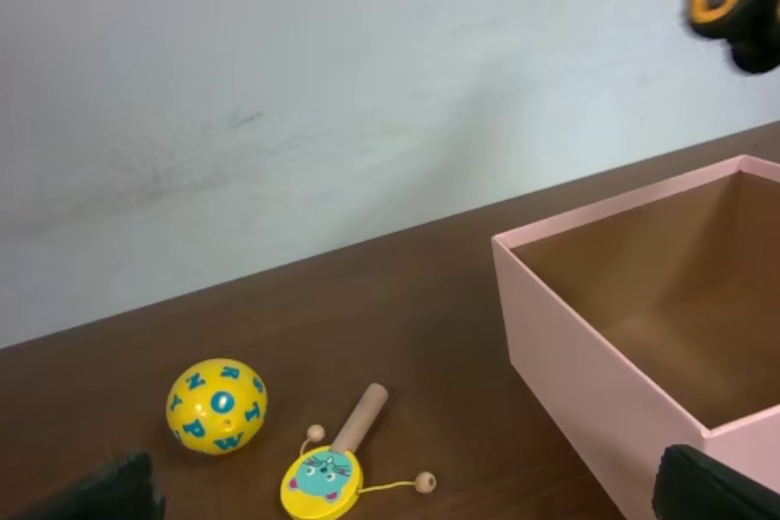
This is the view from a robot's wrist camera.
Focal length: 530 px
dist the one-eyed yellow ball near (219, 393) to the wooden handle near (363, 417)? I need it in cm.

About 9 cm.

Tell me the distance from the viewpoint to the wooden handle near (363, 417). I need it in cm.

About 35 cm.

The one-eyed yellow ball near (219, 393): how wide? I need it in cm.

About 6 cm.

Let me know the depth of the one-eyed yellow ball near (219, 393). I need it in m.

About 0.33 m.

